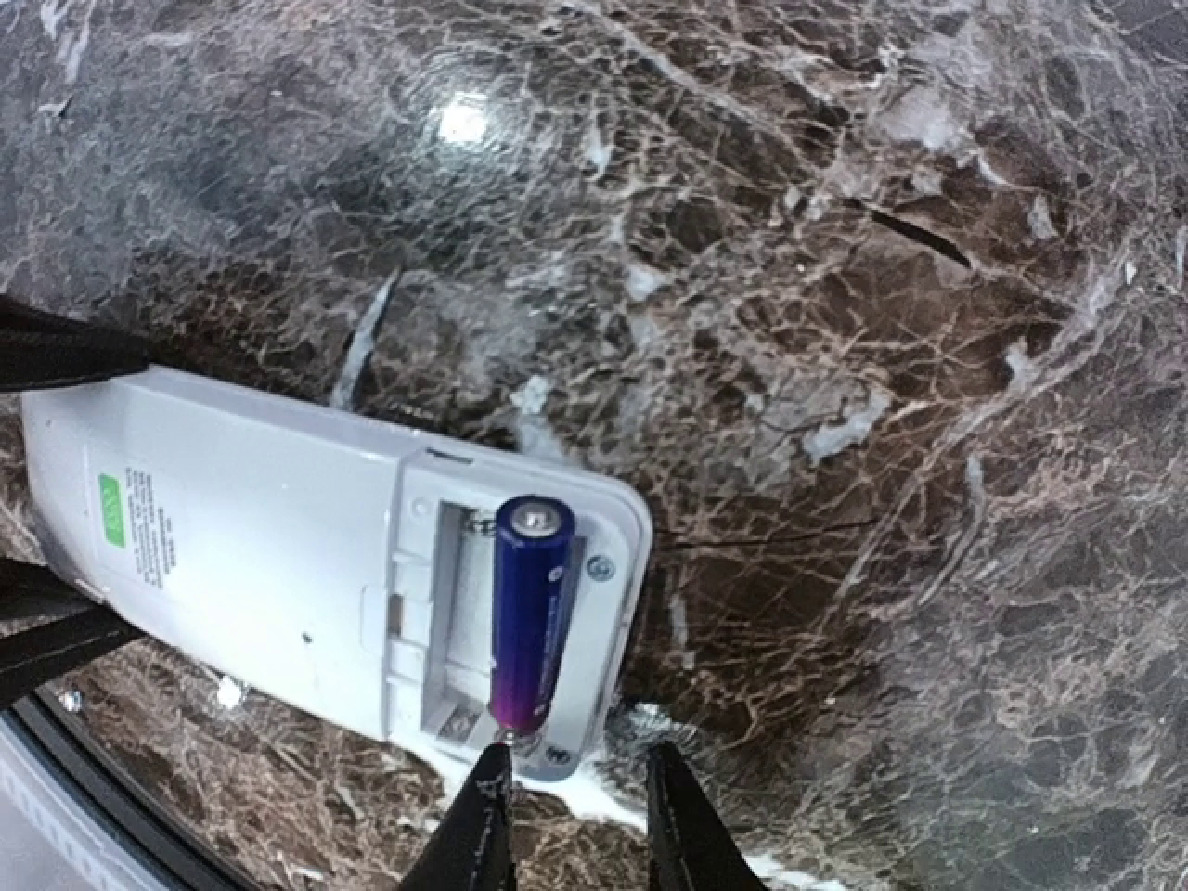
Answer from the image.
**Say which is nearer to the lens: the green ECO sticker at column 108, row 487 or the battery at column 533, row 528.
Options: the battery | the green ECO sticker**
the battery

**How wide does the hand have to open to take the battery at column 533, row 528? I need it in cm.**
1.0 cm.

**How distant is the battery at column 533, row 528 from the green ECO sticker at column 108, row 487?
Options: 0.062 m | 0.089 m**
0.089 m

